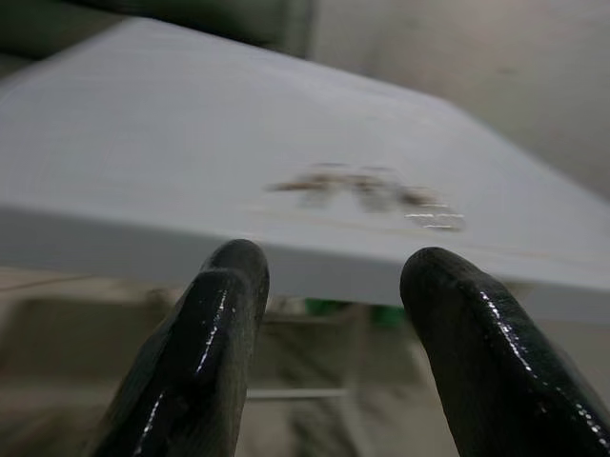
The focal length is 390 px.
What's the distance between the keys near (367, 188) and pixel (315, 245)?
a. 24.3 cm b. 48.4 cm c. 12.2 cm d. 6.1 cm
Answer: c. 12.2 cm
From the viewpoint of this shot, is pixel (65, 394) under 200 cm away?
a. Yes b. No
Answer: a. Yes
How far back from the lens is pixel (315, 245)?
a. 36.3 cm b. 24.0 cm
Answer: b. 24.0 cm
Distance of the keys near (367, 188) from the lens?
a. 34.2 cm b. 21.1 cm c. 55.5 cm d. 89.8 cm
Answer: a. 34.2 cm
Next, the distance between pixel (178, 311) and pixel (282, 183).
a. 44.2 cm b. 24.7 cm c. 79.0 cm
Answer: b. 24.7 cm
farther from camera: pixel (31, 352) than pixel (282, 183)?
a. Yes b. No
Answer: a. Yes
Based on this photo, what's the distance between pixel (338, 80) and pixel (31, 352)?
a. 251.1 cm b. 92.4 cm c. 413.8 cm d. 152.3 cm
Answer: b. 92.4 cm
